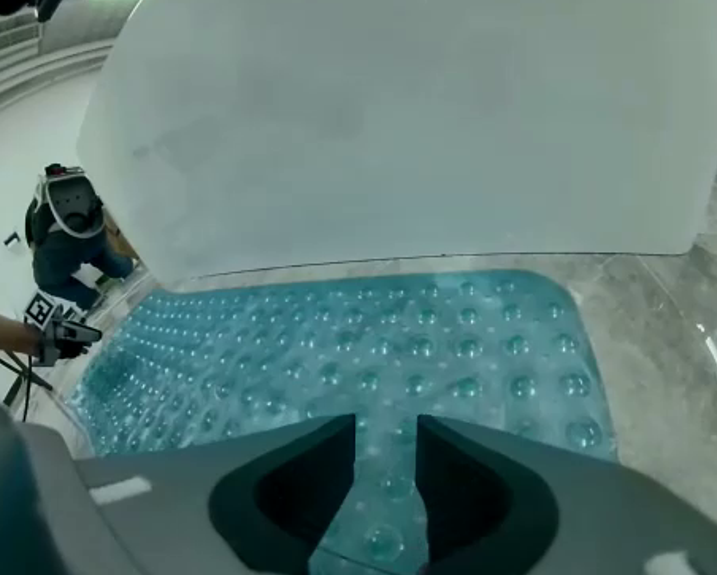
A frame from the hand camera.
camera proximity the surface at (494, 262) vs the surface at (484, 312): the surface at (484, 312)
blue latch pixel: not visible
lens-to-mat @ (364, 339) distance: 28.3 cm
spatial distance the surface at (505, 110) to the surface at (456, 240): 18.5 cm
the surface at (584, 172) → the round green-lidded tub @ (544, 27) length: round green-lidded tub not found
